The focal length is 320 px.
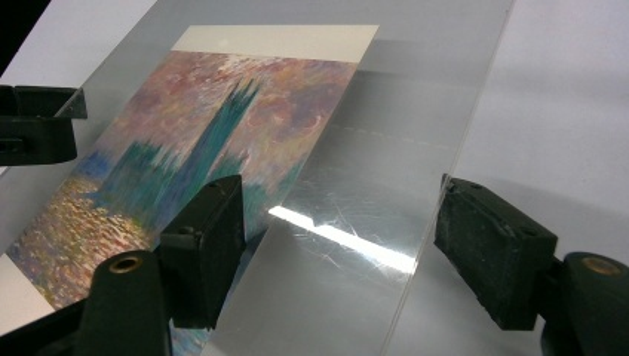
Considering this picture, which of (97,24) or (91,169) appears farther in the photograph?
(97,24)

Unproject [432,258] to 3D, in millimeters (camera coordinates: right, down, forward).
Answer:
(45, 31, 122)

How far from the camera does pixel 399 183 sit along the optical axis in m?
0.14

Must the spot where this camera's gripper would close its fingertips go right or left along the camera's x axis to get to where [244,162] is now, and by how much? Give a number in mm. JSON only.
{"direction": "left", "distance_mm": 36}

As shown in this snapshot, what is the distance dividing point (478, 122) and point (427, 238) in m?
0.05

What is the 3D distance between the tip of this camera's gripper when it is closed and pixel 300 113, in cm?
3.7

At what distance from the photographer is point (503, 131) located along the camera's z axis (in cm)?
12.6

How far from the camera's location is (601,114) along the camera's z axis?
0.11 m

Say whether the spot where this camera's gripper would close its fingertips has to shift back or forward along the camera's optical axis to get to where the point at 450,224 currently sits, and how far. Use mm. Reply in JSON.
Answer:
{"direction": "back", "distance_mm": 24}

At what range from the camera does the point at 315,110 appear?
0.409 ft

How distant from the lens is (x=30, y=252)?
147 millimetres

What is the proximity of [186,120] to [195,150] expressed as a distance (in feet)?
0.07

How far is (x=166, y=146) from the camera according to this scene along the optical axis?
5.85 inches

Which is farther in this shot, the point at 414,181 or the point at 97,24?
the point at 97,24

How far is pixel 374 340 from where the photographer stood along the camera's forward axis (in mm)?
121

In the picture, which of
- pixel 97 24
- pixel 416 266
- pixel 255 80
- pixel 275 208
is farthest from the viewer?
pixel 97 24

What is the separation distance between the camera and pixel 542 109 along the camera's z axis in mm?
122

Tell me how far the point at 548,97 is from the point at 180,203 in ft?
0.48

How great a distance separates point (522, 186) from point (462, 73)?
5.6 cm

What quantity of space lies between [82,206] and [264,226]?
11.2 cm

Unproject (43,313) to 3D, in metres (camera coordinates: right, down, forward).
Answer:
(-0.099, 0.050, 0.117)

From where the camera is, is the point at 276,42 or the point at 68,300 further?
the point at 276,42

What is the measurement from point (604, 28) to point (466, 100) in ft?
0.17

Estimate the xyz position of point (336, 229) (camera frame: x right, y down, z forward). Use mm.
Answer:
(10, 23, 142)

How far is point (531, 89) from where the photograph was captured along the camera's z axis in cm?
12.6

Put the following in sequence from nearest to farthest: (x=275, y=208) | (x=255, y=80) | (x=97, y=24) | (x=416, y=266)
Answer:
(x=275, y=208)
(x=416, y=266)
(x=255, y=80)
(x=97, y=24)

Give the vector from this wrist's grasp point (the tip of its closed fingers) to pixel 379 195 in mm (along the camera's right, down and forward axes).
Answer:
(19, 1, 27)
